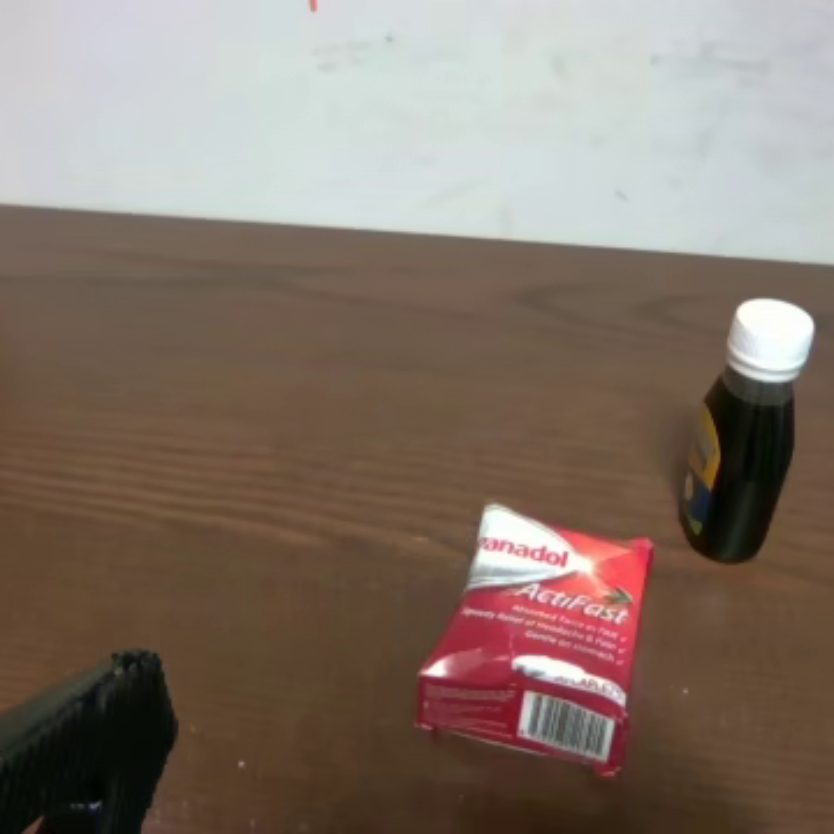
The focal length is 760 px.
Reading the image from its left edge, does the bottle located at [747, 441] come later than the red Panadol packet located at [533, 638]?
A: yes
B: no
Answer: A
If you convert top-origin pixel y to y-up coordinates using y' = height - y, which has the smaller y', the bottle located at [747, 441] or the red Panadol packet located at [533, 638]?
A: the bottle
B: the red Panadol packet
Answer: B
